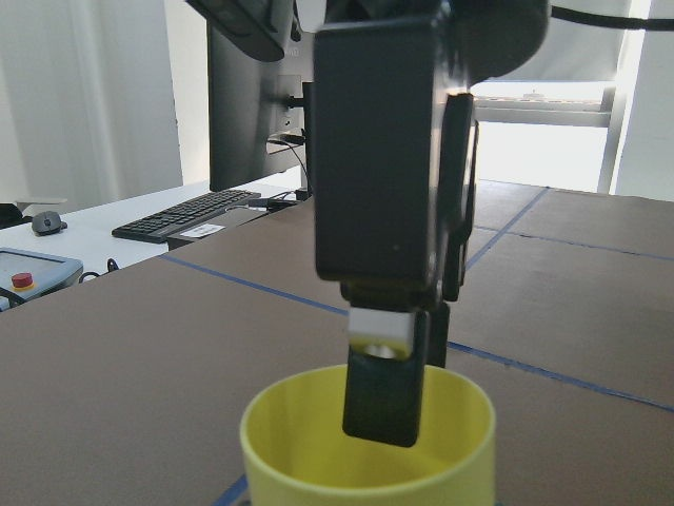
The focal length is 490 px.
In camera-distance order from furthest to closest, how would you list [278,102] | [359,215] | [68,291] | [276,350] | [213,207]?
[213,207]
[278,102]
[68,291]
[276,350]
[359,215]

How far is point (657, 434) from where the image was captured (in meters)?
0.38

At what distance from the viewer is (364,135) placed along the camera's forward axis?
12.4cm

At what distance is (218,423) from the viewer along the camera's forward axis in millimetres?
389

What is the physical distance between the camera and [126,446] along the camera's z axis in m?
0.36

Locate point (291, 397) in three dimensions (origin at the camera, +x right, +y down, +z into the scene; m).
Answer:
(-0.015, 0.048, 0.164)

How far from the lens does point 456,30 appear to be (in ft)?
0.55

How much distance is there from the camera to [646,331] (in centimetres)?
52.4

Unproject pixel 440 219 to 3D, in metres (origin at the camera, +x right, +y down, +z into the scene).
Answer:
(0.031, -0.011, 0.147)

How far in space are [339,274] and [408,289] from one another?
0.78 inches

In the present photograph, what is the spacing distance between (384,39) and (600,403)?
15.87 inches

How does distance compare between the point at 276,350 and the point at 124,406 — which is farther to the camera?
the point at 276,350

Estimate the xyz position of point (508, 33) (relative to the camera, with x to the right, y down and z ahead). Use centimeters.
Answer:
(6.2, -8.0, 17.7)

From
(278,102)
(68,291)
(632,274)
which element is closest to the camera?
(68,291)

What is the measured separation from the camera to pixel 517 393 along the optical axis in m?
0.42

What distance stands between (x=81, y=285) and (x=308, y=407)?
0.56m

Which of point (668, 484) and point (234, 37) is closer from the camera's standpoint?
point (234, 37)

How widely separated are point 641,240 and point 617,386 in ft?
1.52

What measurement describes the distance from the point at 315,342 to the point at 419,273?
15.11 inches

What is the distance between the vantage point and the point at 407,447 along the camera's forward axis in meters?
0.16

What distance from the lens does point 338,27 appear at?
12.2 centimetres

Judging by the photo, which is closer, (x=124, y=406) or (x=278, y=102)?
(x=124, y=406)

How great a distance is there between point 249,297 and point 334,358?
17.0 centimetres
